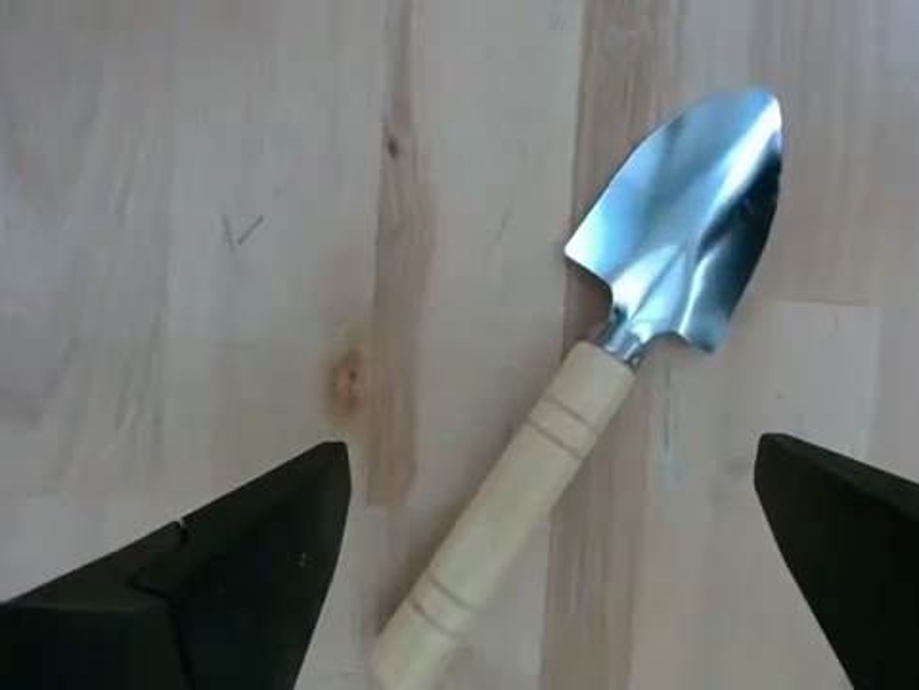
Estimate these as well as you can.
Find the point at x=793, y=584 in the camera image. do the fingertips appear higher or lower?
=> higher
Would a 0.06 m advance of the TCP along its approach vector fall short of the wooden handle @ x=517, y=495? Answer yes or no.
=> no
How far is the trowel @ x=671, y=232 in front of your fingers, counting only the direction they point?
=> 5.6 cm
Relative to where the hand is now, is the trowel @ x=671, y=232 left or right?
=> right
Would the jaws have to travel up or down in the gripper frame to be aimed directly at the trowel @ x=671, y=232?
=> up
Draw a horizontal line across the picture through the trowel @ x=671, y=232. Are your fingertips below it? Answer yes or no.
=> yes
